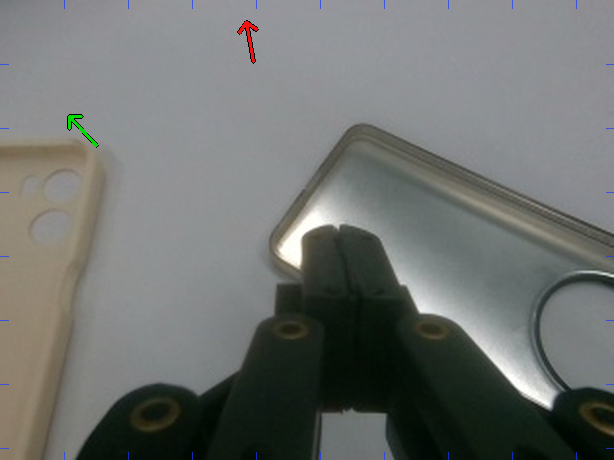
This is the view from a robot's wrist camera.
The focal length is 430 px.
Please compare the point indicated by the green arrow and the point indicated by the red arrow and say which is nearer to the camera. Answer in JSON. {"result": "point indicated by the green arrow"}
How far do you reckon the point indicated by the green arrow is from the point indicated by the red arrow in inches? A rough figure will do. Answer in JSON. {"result_in": 4}
